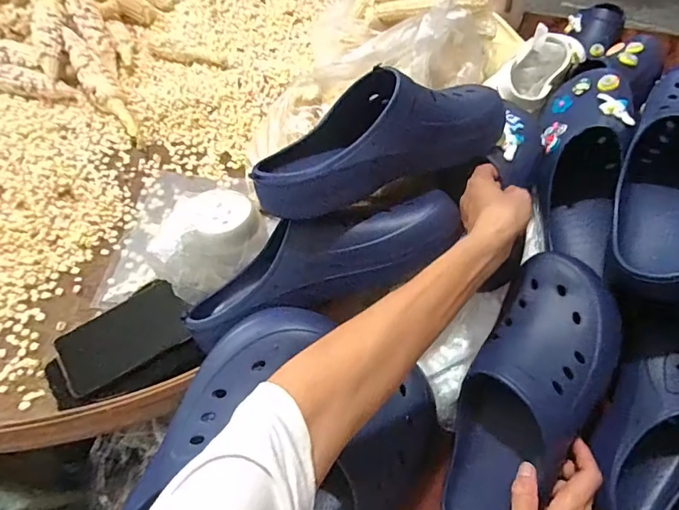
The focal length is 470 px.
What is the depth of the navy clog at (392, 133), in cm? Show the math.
Edge pixels: (251, 181), (495, 90)
True size ≈ 25.6 cm
Size in the image = √((495 - 251)² + (181 - 90)²) = 260 px
Depth = focal length × true size / size in the image = 470 × 25.6 / 260 = 46.3 cm
